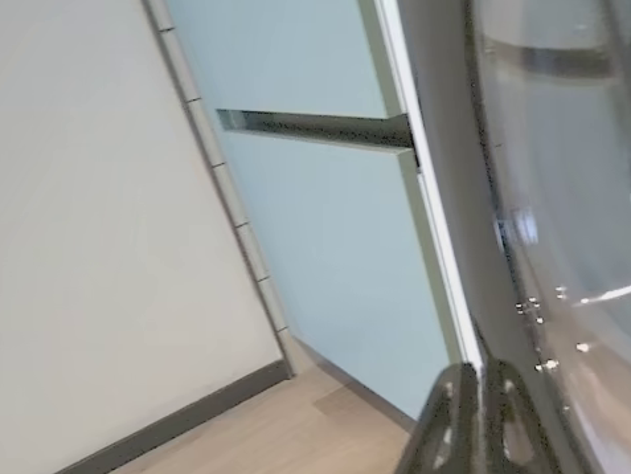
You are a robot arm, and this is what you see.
**Tell me how much more distant the surface at [249, 457] is than the surface at [369, 249].**
About 31.7 cm further away.

**Compare the depth of the surface at [306, 323] and the surface at [351, 310]; which is closer to the camera?**
Going with the surface at [351, 310].

**how far is the surface at [351, 310] from the surface at [7, 356] in real life**
53.2 cm

**What's the distance to the surface at [7, 356] from the camera position?**
About 109.0 cm.

**Where along the depth axis is the surface at [32, 65], counting from the camera?**
Roughly 101.2 cm.

**Quick one: depth of the surface at [162, 110]?**
Estimated at 107.9 cm.

**Report the point-to-point distance between the surface at [306, 323] and the surface at [162, 110].**
approx 40.2 cm

